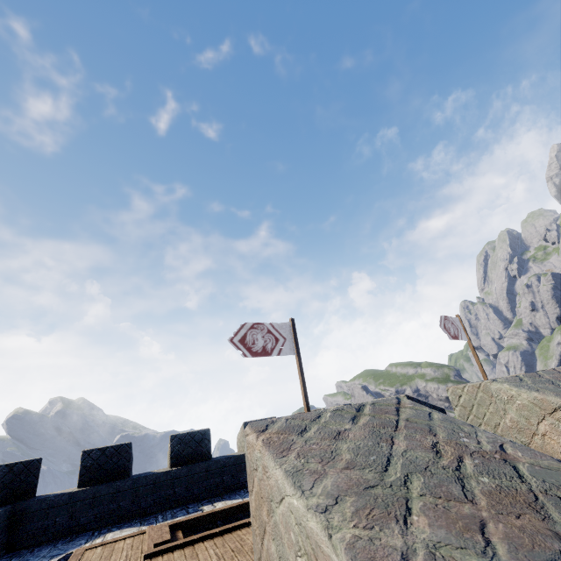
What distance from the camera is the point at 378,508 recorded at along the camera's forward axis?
106 cm

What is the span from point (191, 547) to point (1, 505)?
5.93 meters

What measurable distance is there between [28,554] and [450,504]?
1037 centimetres

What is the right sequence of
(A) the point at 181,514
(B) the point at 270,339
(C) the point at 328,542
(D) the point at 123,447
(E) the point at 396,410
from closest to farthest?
(C) the point at 328,542 → (E) the point at 396,410 → (A) the point at 181,514 → (D) the point at 123,447 → (B) the point at 270,339

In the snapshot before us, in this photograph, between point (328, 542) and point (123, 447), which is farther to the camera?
point (123, 447)

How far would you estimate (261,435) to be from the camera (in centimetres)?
163

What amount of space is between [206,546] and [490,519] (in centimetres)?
650

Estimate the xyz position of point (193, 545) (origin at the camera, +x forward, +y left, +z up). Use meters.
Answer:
(5.56, 1.73, -5.26)

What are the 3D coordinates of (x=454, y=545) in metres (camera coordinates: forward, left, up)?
(0.90, -0.56, -0.85)

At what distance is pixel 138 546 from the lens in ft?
19.6

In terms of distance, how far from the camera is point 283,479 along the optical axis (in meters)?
1.25

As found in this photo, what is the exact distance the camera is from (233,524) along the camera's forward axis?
6039 millimetres

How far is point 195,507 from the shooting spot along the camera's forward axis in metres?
8.16

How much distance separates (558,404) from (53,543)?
36.3ft

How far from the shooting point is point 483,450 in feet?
4.84

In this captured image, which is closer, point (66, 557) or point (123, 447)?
point (66, 557)

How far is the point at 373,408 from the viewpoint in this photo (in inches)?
80.7

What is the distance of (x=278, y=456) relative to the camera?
1.41 metres

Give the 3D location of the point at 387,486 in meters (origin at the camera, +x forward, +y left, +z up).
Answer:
(1.19, -0.45, -0.87)

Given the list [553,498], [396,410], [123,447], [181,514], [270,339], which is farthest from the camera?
[270,339]

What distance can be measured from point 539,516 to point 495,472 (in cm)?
26

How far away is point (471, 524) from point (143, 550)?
24.7 ft

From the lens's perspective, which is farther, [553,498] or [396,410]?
[396,410]
